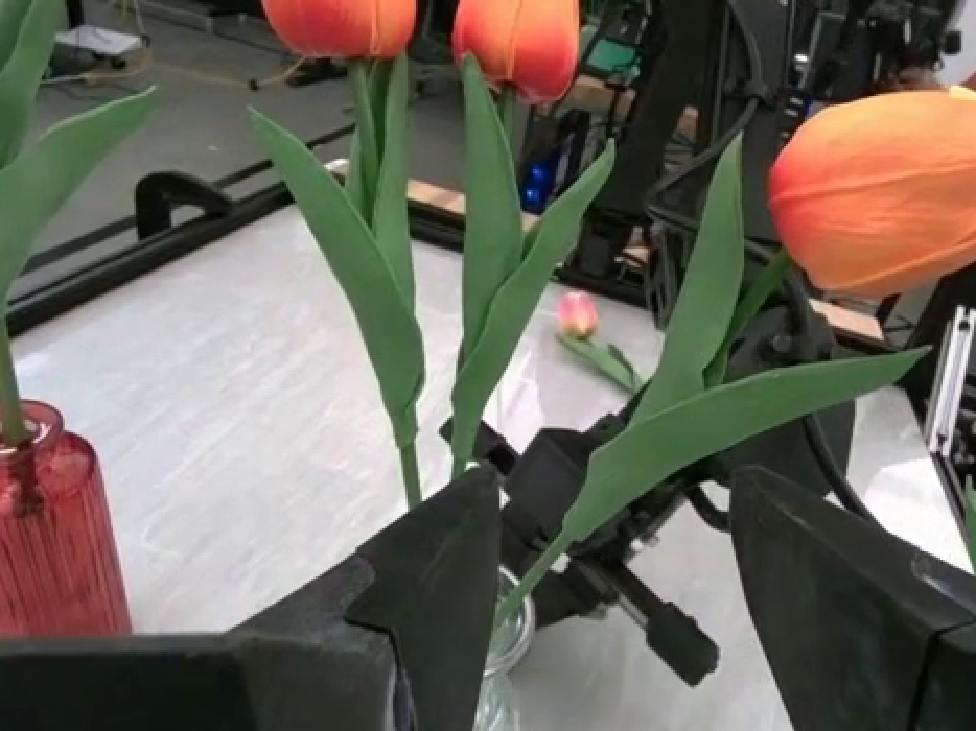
- Move the jaws to point at the red vase at (15, 512): how far each way?
[A] 0.205m right, 0.071m down [B] 0.205m right, 0.071m up [C] 0.205m left, 0.071m down [D] 0.205m left, 0.071m up
- C
